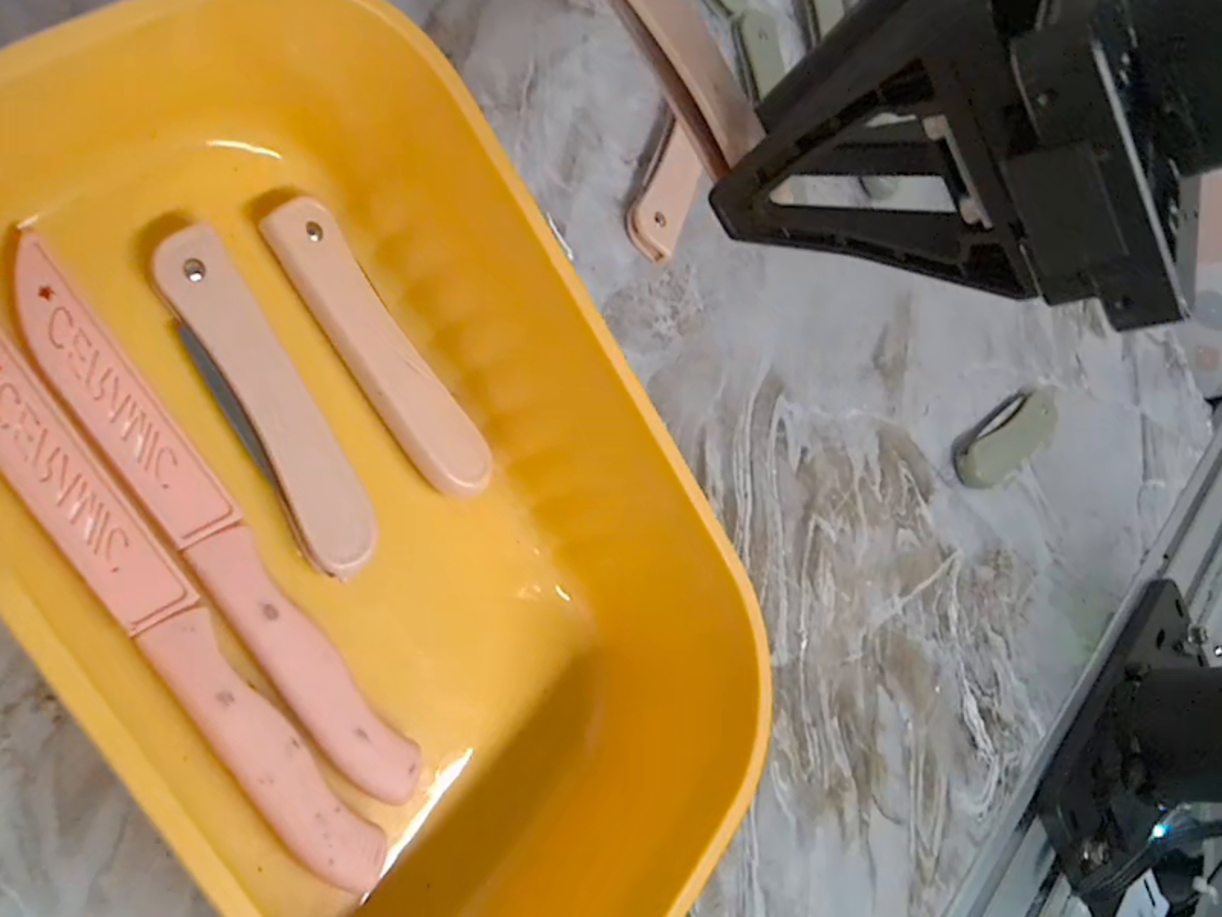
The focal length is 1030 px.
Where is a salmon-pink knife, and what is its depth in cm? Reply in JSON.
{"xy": [84, 363], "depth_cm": 25.6}
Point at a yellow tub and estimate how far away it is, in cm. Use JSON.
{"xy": [542, 624], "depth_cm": 33.2}
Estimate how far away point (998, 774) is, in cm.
47.5
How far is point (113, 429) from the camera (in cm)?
25.8
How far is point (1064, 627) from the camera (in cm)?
53.3
